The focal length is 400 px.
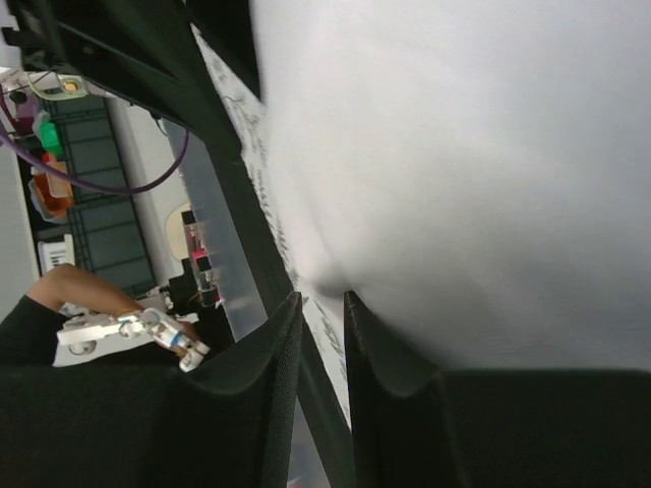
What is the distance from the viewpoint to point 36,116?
6.863 feet

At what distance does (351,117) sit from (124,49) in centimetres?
8.9

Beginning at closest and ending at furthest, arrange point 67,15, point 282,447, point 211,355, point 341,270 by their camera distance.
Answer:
point 282,447 → point 67,15 → point 341,270 → point 211,355

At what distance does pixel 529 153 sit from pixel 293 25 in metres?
0.107

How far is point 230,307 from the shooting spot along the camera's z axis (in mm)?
700

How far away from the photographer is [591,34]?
0.068 m

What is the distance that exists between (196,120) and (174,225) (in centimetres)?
227.6

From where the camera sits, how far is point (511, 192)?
0.093m

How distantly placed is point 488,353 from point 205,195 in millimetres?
521

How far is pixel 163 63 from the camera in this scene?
0.150m

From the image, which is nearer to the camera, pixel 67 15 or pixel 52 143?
pixel 67 15

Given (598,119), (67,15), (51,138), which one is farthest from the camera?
(51,138)

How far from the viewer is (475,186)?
0.335 ft

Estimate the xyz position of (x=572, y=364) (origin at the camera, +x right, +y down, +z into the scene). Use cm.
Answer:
(5.6, 2.7, 9.1)

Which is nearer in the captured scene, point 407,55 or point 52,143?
point 407,55

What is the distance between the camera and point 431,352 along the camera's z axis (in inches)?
5.62

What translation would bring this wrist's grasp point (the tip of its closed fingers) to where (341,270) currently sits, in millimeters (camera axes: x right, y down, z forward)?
(9, -8, 47)

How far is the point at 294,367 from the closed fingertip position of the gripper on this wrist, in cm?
3.3

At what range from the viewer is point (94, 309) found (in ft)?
3.010

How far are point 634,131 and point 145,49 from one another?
0.508ft

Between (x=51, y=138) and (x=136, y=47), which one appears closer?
(x=136, y=47)

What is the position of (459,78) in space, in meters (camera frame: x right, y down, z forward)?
(0.033, -0.041, 0.097)

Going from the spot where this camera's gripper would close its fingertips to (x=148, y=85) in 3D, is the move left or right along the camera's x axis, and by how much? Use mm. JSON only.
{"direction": "left", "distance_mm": 73}

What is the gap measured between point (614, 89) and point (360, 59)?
82 mm

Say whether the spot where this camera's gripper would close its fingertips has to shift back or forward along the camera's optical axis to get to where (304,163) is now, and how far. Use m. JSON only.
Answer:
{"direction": "forward", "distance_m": 0.050}

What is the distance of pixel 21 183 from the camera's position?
2174mm

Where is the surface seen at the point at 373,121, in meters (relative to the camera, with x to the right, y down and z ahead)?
(0.016, -0.043, 0.135)
